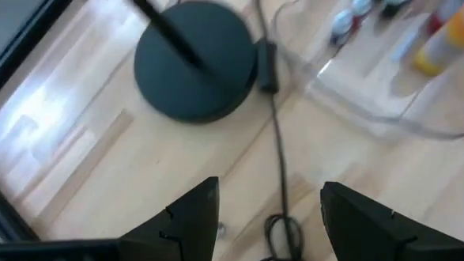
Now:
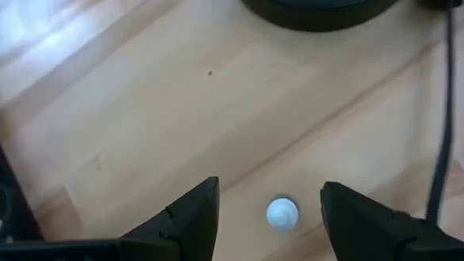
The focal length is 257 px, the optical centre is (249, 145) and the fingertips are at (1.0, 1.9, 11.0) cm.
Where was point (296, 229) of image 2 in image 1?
[227, 240]
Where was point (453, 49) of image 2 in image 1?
[277, 121]
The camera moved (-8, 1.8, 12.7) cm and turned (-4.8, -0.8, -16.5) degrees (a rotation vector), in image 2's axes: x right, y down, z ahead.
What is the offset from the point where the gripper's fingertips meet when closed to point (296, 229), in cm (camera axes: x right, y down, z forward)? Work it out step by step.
Same point in image 1: (227, 240)
Lens distortion: small
Corrected for the turn = (227, 240) rotated by (4.8, 0.8, 16.5) degrees = (209, 207)
Parallax in x = 209 − 296 = -87 px
Pixels from centre = 209 − 249 = -40 px
Depth = (focal length × move right − pixels from centre × move ahead) ÷ parallax = (257 × (-8) − (-40) × 12.7) ÷ (-87) = (-2056 − (-508)) ÷ (-87) = -1548 ÷ (-87) = 17.8 cm
Right of the camera = (x − centre x) × depth ÷ focal length = (296 − 249) × 17.8 ÷ 257 = 3.3 cm
Down from the camera = (y − centre y) × depth ÷ focal length = (229 − 145) × 17.8 ÷ 257 = 5.8 cm
From the fingertips = (right, down, depth) − fingertips = (3.3, 5.8, 17.8) − (1.0, 1.9, 11.0) = (2.3, 3.9, 6.8) cm
Between the fingers? no
